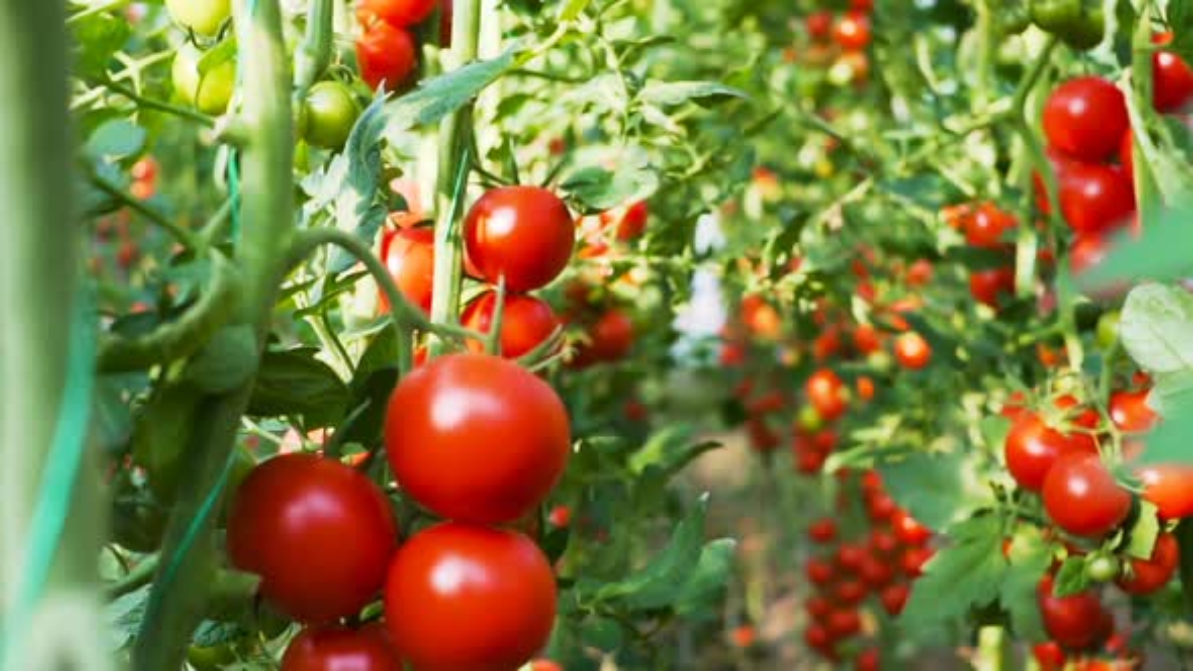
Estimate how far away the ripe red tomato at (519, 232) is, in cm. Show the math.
Edge pixels: (463, 238), (575, 238)
Physical size ≈ 6.3 cm
Size in the image = 575 − 463 = 112 px
Focal length ≈ 1430 px
Distance = focal length × physical size ÷ size in the image = 1430 × 6.3 ÷ 112 = 80.4 cm
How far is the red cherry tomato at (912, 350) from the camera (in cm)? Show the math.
Edge pixels: (912, 331), (912, 369)
Physical size ≈ 4.9 cm
Size in the image = 369 − 331 = 38 px
Distance = focal length × physical size ÷ size in the image = 1430 × 4.9 ÷ 38 = 184.4 cm
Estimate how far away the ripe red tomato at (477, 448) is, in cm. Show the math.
Edge pixels: (383, 437), (571, 438)
Physical size ≈ 7.9 cm
Size in the image = √((571 − 383)² + (438 − 437)²) = 188 px
Distance = focal length × physical size ÷ size in the image = 1430 × 7.9 ÷ 188 = 60.1 cm
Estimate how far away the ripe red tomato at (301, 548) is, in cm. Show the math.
Edge pixels: (226, 538), (397, 538)
Physical size ≈ 7.4 cm
Size in the image = 397 − 226 = 171 px
Distance = focal length × physical size ÷ size in the image = 1430 × 7.4 ÷ 171 = 61.9 cm
